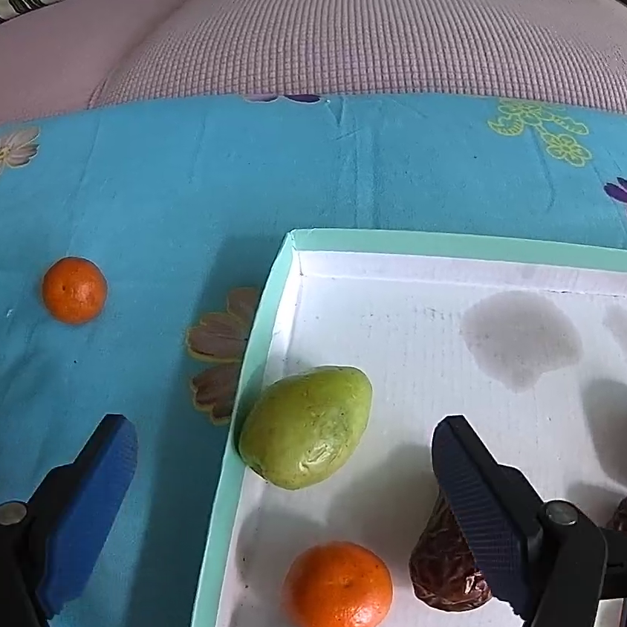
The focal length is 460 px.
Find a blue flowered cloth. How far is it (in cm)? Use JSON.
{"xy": [181, 197], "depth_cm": 26.6}
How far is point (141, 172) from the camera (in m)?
0.28
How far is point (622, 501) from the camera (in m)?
0.13
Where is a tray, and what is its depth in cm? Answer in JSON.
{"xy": [553, 345], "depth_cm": 18.0}
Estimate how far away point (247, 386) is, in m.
0.17
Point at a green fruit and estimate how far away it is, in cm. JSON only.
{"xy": [305, 425], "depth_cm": 14.4}
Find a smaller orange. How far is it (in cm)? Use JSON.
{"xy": [74, 284], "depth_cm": 21.4}
